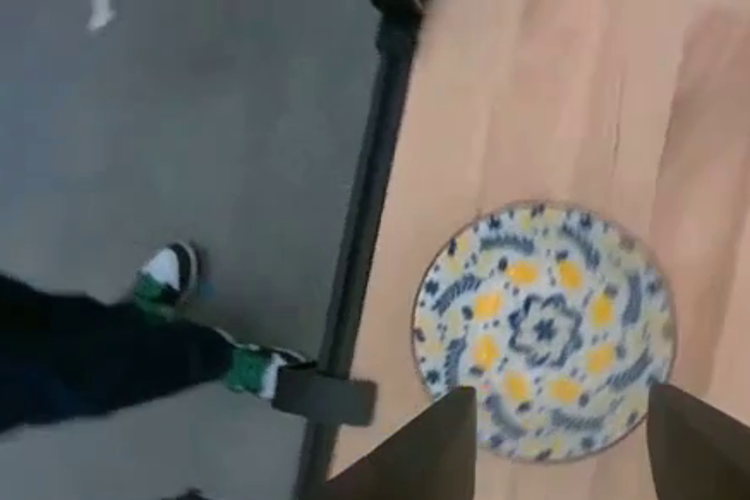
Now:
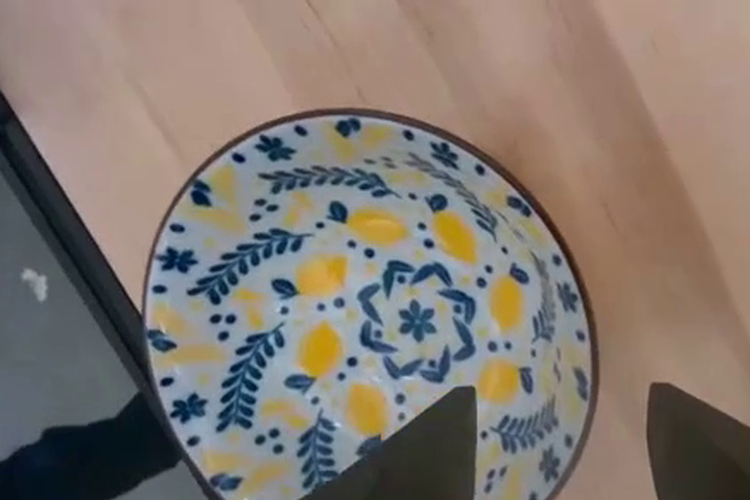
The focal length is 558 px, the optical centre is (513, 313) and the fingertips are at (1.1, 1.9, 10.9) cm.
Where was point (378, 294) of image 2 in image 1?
[537, 303]
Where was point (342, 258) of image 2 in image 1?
[537, 273]
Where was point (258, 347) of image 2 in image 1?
[468, 281]
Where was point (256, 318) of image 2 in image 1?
[481, 268]
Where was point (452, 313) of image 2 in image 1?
[566, 341]
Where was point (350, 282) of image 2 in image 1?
[530, 287]
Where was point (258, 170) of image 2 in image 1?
[565, 222]
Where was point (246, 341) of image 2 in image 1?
[469, 274]
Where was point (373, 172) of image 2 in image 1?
[601, 257]
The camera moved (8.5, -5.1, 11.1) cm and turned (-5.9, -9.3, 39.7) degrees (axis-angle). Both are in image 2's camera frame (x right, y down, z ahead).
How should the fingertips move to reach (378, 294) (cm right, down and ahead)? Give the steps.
Match in image 1: (537, 303)
Lens distortion: small
Corrected for the turn = (537, 303) rotated by (5.9, 9.3, -39.7) degrees = (591, 205)
Shift in x = 591 − 378 = 213 px
Pixels from centre = 591 − 513 = 78 px
Depth = (focal length × move right − pixels from centre × move ahead) / shift = (558 × 8.5 − 78 × 11.1) / 213 = (4743 − 865.8) / 213 = 3877.2 / 213 = 18.2 cm
Right of the camera = (x − centre x) × depth / focal length = (378 − 513) × 18.2 / 558 = -4.4 cm
Down from the camera = (y − centre y) × depth / focal length = (294 − 313) × 18.2 / 558 = -0.6 cm
From the fingertips = (right, down, depth) − fingertips = (-4.4, -0.6, 18.2) − (1.1, 1.9, 10.9) = (-5.5, -2.5, 7.3) cm
Is that point where the fingertips would close? no
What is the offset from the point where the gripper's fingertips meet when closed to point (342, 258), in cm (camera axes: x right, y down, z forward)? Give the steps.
Match in image 1: (537, 273)
Lens distortion: small
Corrected for the turn = (537, 273) rotated by (5.9, 9.3, -39.7) degrees = (571, 181)
Shift in x = 571 − 342 = 229 px
Pixels from centre = 571 − 513 = 58 px
Depth = (focal length × move right − pixels from centre × move ahead) / shift = (558 × 8.5 − 58 × 11.1) / 229 = (4743 − 643.8) / 229 = 4099.2 / 229 = 17.9 cm
Right of the camera = (x − centre x) × depth / focal length = (342 − 513) × 17.9 / 558 = -5.5 cm
Down from the camera = (y − centre y) × depth / focal length = (258 − 313) × 17.9 / 558 = -1.8 cm
From the fingertips = (right, down, depth) − fingertips = (-5.5, -1.8, 17.9) − (1.1, 1.9, 10.9) = (-6.6, -3.7, 7.0) cm
Is that point where the fingertips would close? no
